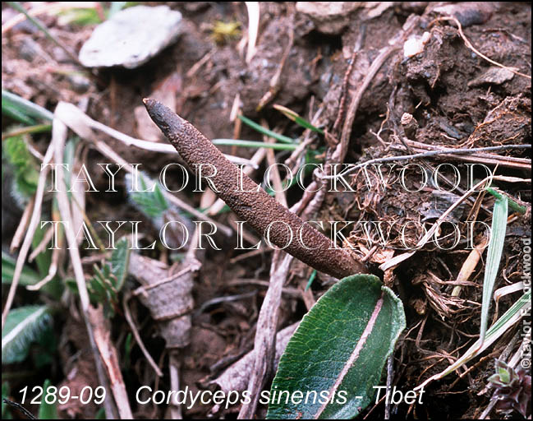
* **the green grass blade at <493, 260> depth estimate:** 0.100 meters
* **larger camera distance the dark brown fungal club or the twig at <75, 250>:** the twig
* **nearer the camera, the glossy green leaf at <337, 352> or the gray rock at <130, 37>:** the glossy green leaf
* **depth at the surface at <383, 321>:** 0.104 meters
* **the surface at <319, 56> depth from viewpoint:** 0.134 meters
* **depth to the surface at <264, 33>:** 0.140 meters
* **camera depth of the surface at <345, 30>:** 0.131 meters
